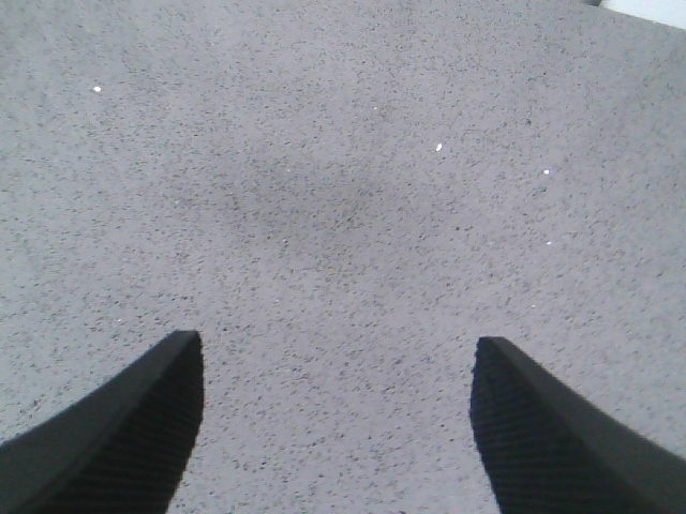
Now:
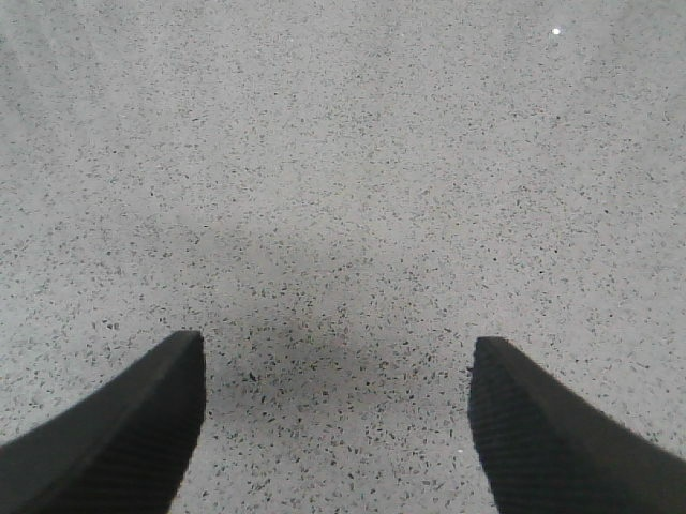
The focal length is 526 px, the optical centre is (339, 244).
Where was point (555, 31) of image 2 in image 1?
[543, 172]
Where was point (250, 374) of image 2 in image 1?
out of view
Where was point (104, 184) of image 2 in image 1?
[106, 340]
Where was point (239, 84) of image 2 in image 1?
[234, 224]
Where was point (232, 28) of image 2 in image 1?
[230, 152]
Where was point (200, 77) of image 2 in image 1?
[198, 215]
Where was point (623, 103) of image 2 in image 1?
[592, 266]
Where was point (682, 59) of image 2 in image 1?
[660, 213]
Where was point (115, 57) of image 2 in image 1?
[117, 185]
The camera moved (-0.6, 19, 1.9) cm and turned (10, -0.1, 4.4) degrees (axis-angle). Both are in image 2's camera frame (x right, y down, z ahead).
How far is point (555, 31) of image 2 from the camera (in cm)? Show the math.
Same point in image 1: (543, 172)
Lens distortion: small
With the camera's turn undone = (543, 172) rotated by (-10, 0.1, -4.4) degrees = (539, 249)
Disparity in y = 249 - 31 = 218 px
Pixels from centre = 249 - 244 = 5 px
Depth = (focal length × move down - pixels from centre × move ahead) / disparity = (526 × 19 - 5 × 1.9) / 218 = (9994 - 9.5) / 218 = 9984.5 / 218 = 45.8 cm
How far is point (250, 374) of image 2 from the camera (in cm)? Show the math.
Same point in image 1: out of view, so can't triangulate
Estimated depth ≈ 28.8 cm
